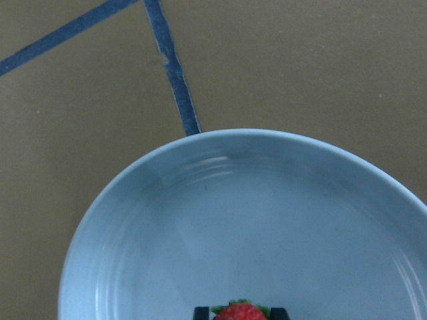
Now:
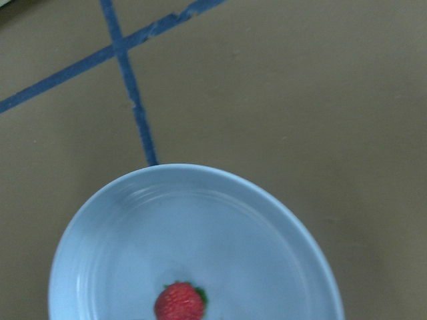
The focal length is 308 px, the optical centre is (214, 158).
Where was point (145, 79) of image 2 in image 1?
[181, 26]
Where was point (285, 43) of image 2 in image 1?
out of view
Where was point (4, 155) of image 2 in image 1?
[0, 132]
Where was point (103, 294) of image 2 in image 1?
[128, 306]
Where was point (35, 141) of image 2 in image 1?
[38, 112]
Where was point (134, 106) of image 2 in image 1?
[167, 62]
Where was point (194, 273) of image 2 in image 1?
[252, 279]
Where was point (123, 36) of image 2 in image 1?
out of view
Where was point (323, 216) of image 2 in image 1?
out of view
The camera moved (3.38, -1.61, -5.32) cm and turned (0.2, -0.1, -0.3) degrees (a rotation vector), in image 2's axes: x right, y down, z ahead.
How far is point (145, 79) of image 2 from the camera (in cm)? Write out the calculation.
Same point in image 1: (181, 26)
Lens distortion: small
Without the rotation = (181, 26) rotated by (-0.2, 0.1, 0.3) degrees = (182, 27)
Parallax in y = 27 - 79 = -52 px
Pixels from centre = 27 - 158 = -131 px
Depth = (focal length × move down - pixels from centre × move ahead) / parallax = (308 × (-1.61) - (-131) × (-5.32)) / (-52) = (-495.88 - 696.92) / (-52) = -1192.8 / (-52) = 22.9 cm
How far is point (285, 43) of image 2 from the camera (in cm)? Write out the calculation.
Same point in image 1: out of view, so can't triangulate
Depth ≈ 20.2 cm
